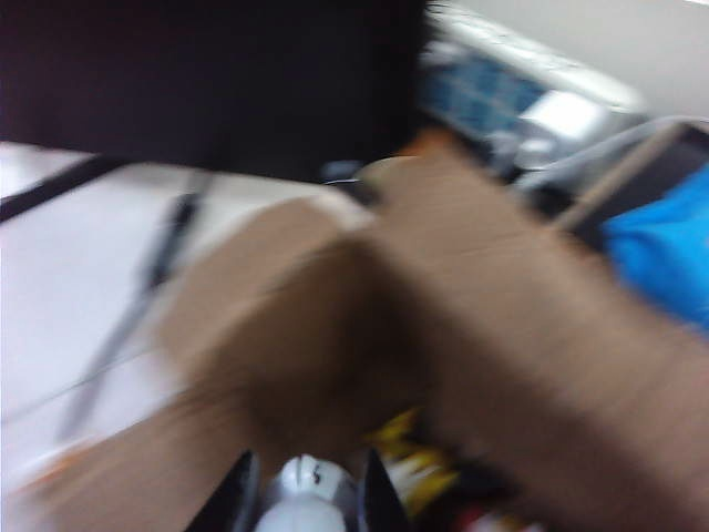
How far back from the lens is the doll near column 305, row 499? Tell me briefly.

The doll near column 305, row 499 lies at roughly 3.6 in from the camera.

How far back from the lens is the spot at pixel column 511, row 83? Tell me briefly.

The spot at pixel column 511, row 83 lies at roughly 15.5 in from the camera.

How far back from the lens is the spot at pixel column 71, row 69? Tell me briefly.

The spot at pixel column 71, row 69 lies at roughly 12.9 in from the camera.

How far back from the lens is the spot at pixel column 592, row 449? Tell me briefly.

The spot at pixel column 592, row 449 lies at roughly 6.3 in from the camera.

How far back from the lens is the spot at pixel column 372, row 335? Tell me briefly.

The spot at pixel column 372, row 335 lies at roughly 11.2 in from the camera.

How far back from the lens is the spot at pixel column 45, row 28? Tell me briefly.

The spot at pixel column 45, row 28 lies at roughly 11.9 in from the camera.

